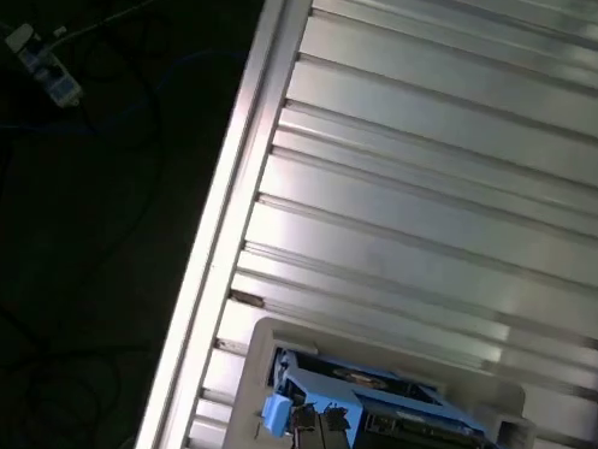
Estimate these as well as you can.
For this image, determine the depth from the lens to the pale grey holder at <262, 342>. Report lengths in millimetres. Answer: 357
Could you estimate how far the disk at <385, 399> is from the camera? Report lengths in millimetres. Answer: 244
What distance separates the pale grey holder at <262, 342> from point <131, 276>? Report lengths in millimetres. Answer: 914
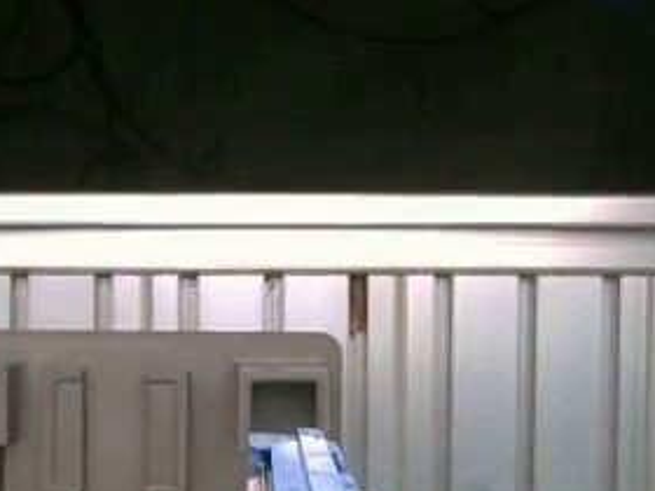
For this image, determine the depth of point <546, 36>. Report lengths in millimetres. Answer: 1311
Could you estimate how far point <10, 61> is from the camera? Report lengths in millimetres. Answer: 1251
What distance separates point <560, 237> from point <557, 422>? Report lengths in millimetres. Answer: 87
